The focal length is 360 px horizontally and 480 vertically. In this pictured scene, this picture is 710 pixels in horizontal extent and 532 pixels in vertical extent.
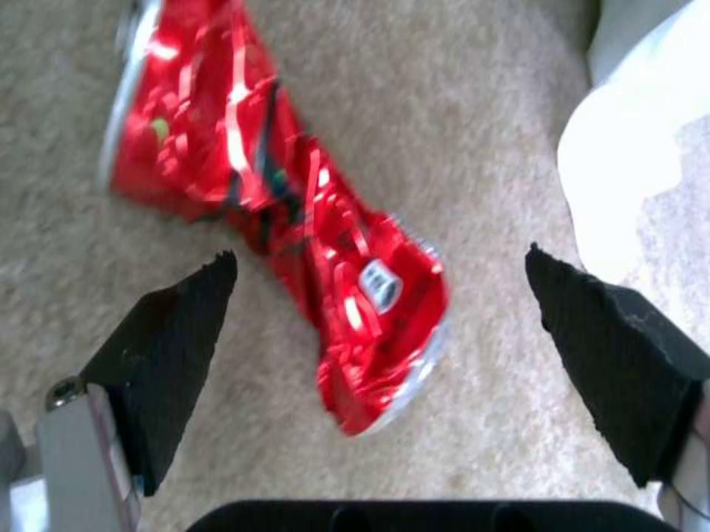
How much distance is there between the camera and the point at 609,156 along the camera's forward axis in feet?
0.905

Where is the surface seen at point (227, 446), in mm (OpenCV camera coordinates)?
(-49, 53, 134)

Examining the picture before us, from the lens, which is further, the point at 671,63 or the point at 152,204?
the point at 671,63

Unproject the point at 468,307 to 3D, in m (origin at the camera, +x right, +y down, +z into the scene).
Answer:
(0.068, 0.022, 0.222)

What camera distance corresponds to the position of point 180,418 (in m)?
0.088

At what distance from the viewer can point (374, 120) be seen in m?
0.187

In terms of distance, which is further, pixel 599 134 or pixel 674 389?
pixel 599 134

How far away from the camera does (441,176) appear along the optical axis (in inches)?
8.49

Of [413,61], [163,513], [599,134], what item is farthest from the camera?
[599,134]

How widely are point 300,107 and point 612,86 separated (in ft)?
0.761

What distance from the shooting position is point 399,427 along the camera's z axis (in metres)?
0.182

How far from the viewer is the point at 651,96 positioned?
249 millimetres

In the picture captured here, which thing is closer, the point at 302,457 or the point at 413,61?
the point at 302,457

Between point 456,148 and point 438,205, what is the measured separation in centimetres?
3.5

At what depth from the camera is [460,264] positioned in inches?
8.66

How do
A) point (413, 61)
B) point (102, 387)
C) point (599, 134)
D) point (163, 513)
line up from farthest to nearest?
point (599, 134)
point (413, 61)
point (163, 513)
point (102, 387)

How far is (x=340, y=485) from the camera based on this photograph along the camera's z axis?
159mm

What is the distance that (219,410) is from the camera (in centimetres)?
13.5

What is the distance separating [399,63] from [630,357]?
158 mm

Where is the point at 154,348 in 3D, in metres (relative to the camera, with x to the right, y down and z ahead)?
(-0.043, 0.014, 0.076)

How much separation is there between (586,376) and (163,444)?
0.108 meters

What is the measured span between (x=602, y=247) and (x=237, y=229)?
0.964 feet

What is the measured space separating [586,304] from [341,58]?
0.135m
